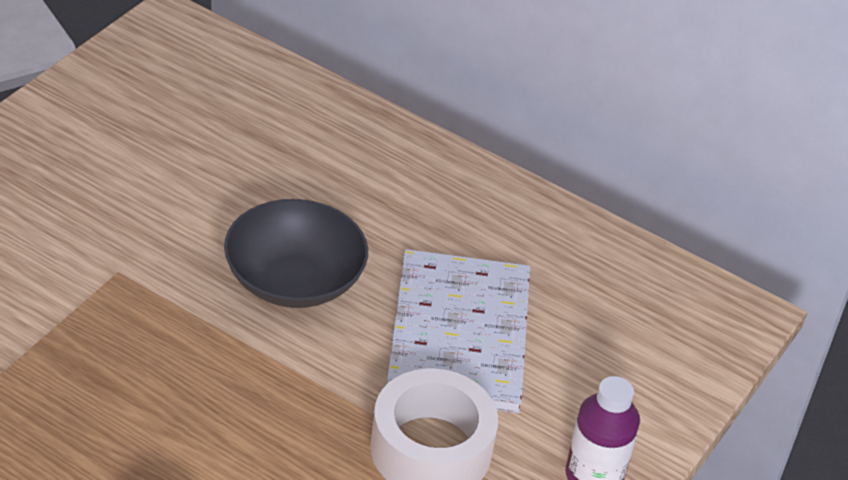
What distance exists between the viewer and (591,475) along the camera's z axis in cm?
162.7

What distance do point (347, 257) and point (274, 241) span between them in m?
0.076

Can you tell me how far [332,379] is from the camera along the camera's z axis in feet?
5.625

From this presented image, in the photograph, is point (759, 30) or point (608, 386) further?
point (759, 30)

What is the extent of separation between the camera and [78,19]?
354.6cm

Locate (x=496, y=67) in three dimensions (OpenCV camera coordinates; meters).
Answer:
(0.081, -0.192, 2.048)

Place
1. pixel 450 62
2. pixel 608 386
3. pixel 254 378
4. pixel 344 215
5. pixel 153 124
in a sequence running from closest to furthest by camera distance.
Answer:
pixel 608 386
pixel 254 378
pixel 344 215
pixel 153 124
pixel 450 62

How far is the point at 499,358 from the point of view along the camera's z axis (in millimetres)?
1737

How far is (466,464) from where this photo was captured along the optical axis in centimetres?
160.1

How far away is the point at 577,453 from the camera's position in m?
1.624

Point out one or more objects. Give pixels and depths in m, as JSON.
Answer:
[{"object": "bowl", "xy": [296, 252], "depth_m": 1.825}]

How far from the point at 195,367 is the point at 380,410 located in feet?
0.633

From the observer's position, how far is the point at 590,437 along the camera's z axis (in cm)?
159.8

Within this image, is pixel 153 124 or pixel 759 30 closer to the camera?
pixel 759 30

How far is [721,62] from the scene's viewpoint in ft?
6.131

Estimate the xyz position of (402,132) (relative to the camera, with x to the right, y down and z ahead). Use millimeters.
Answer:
(-23, -116, 1979)

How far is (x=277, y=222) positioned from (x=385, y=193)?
0.446 ft

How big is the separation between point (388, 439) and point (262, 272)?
27.4 centimetres
